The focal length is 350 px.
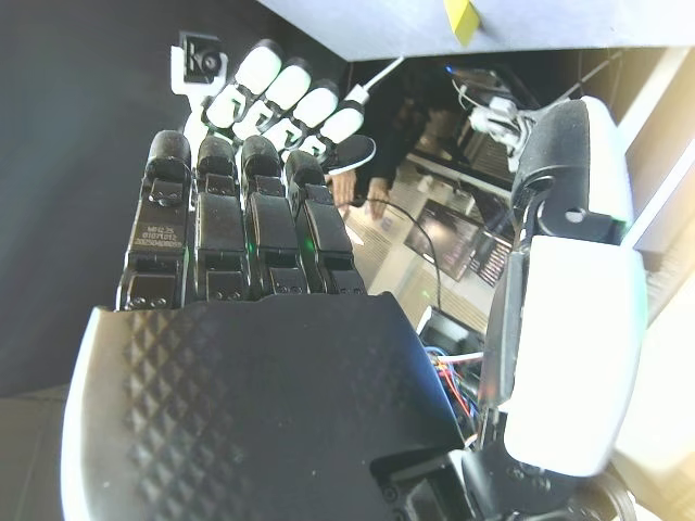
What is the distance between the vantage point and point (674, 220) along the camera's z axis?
369mm

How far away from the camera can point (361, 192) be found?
1.336 meters

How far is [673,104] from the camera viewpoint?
39.3 cm

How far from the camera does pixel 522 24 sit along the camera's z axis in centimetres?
30.4

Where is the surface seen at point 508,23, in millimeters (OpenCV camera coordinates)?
(150, -242, 312)

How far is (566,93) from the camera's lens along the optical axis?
940mm

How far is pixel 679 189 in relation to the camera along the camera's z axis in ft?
1.216

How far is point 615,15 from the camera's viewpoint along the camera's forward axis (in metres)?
0.237

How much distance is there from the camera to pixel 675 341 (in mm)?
360

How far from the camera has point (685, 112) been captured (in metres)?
0.380

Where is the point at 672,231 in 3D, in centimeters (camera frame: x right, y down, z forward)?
(36.4, -5.4, 36.9)
